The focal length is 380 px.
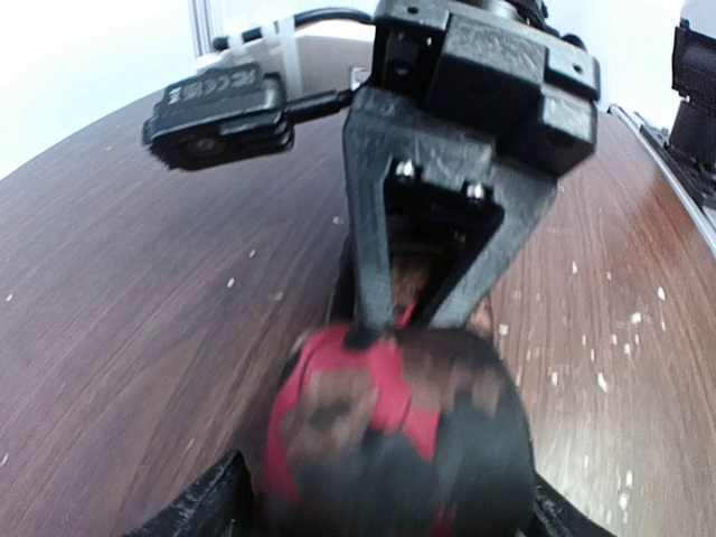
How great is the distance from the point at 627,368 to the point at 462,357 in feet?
0.342

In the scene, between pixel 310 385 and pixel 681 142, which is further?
pixel 681 142

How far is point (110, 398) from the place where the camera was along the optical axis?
116 millimetres

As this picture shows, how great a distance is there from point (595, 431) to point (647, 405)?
29 mm

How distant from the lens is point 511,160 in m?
0.101

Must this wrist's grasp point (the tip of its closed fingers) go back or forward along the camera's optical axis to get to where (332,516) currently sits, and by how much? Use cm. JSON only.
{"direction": "back", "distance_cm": 3.8}

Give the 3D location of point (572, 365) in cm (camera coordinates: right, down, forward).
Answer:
(7.9, 3.3, 12.9)

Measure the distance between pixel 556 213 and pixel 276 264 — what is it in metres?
0.167

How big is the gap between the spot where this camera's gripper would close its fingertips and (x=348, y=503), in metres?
0.041

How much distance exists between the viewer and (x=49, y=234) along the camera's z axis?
199mm

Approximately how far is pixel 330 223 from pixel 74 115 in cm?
49.6

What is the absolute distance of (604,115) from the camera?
1.309 ft

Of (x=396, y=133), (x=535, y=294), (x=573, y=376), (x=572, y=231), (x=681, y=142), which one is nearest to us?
(x=396, y=133)

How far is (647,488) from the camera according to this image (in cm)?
8.9

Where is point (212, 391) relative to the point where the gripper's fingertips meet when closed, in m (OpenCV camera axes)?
(-0.056, -0.014, 0.029)

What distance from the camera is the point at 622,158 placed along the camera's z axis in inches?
11.44

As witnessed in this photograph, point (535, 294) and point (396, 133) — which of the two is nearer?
point (396, 133)

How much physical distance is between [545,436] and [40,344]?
21.7 cm

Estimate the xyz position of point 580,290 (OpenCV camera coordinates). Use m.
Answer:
(0.101, 0.005, 0.159)

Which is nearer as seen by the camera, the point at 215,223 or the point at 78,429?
the point at 78,429

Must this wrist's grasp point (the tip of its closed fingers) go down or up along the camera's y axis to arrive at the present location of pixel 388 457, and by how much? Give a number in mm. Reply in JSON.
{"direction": "up", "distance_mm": 23}

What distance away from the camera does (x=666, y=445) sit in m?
0.099

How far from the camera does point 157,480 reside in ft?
0.314

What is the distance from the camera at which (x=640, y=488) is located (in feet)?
0.293

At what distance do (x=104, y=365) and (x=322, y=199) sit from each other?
14.6 cm

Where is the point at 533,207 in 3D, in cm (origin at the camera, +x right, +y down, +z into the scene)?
(4.8, -2.1, 10.1)

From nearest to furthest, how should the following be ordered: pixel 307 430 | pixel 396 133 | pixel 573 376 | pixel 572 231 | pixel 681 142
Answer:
pixel 307 430, pixel 396 133, pixel 573 376, pixel 572 231, pixel 681 142
